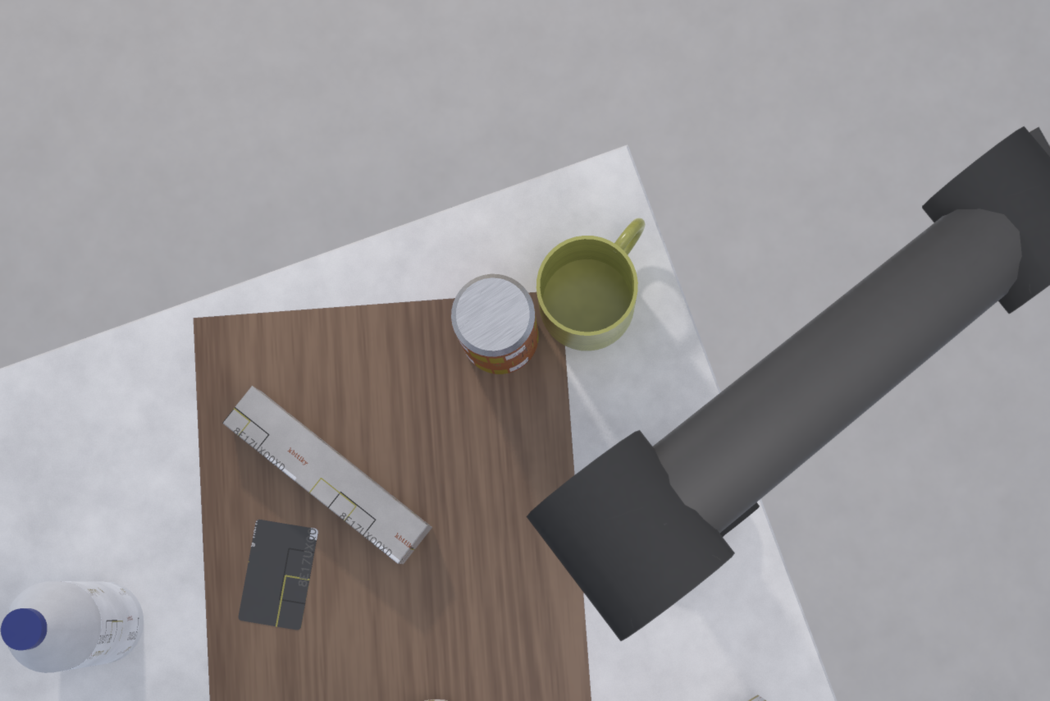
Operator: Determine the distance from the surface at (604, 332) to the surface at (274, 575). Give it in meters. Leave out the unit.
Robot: 0.35
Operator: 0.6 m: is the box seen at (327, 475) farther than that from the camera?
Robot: yes
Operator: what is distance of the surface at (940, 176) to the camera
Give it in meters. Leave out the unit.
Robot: 2.22
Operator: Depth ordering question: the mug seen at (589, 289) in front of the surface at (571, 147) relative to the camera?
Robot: yes
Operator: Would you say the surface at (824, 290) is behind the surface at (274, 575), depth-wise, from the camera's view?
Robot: yes
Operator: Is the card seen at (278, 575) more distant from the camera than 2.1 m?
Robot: no
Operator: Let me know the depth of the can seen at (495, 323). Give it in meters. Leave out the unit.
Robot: 1.31
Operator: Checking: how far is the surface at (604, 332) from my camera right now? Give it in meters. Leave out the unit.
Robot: 1.34
